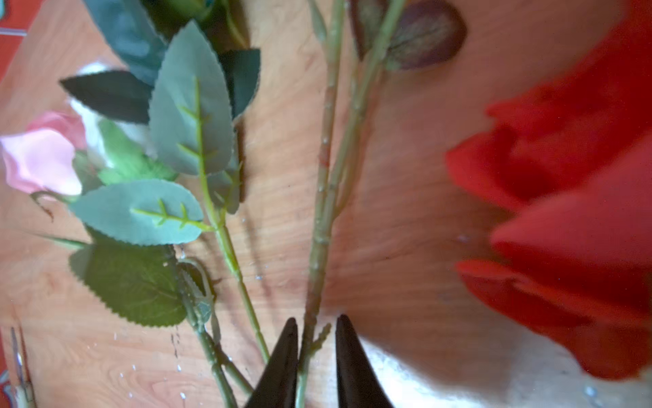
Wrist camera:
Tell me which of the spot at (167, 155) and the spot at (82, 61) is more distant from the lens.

The spot at (82, 61), by depth.

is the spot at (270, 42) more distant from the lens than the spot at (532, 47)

Yes

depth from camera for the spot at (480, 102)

It's 0.071 metres away.

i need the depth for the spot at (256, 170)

Somewhere near 0.111 metres.

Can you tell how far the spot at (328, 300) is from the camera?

0.100 metres from the camera.

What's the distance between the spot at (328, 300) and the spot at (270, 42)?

Somewhere around 0.110 metres.

